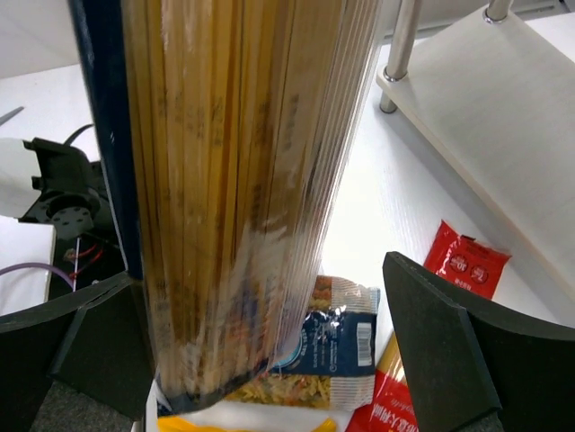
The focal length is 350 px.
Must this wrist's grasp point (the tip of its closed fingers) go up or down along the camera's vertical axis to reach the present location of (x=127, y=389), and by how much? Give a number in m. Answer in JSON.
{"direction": "down", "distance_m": 0.033}

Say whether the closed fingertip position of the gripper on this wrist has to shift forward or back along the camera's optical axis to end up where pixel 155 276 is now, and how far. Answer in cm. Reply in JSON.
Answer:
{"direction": "back", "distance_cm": 4.9}

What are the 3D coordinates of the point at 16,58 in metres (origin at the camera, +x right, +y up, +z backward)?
(-0.439, 0.244, -0.550)

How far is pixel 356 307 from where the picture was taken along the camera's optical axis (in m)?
0.369

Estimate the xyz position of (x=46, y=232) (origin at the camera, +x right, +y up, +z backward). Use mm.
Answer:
(-352, -27, -493)

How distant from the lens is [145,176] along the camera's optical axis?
0.083 metres

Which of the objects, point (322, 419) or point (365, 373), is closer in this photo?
point (365, 373)

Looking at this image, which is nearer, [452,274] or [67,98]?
[452,274]

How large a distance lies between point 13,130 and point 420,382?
0.682 m

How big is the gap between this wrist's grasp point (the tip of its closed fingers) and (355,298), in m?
0.244

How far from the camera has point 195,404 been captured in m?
0.129

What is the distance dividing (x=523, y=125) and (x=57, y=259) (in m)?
0.616

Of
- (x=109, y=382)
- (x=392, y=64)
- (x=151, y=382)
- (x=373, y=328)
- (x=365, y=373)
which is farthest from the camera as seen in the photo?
(x=392, y=64)

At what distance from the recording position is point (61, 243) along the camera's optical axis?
0.485 m

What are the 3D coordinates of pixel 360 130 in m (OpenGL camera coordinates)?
(0.092, 0.117, -0.500)

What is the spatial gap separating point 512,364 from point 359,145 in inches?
17.76

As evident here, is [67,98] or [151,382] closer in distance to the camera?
[151,382]

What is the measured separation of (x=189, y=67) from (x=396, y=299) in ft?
0.343

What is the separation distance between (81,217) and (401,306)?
37.8cm

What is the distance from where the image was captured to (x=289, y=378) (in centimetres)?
35.0

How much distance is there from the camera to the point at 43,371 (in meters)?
0.069

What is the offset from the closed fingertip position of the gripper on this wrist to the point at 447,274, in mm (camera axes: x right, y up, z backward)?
(176, -49, -244)

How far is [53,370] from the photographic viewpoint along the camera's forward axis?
72 mm

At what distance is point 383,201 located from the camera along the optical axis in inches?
18.19

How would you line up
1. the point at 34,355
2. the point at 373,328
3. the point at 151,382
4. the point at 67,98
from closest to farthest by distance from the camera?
the point at 34,355 → the point at 151,382 → the point at 373,328 → the point at 67,98

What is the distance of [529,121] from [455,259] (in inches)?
7.21

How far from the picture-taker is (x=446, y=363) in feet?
0.287
